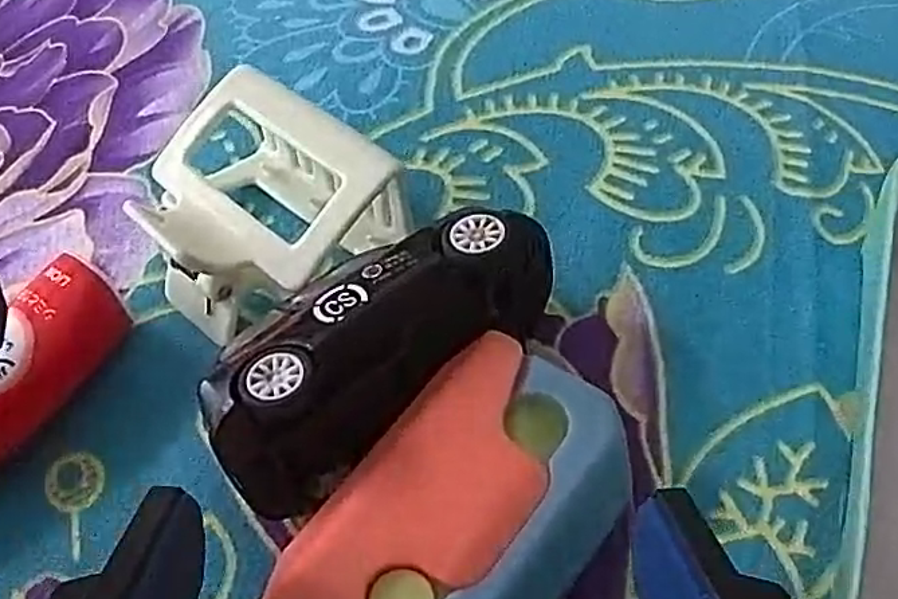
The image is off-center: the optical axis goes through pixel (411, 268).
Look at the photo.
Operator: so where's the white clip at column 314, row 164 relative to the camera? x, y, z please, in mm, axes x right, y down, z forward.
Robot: -20, -26, 167
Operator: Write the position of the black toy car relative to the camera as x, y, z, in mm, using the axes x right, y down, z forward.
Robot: -17, 16, 131
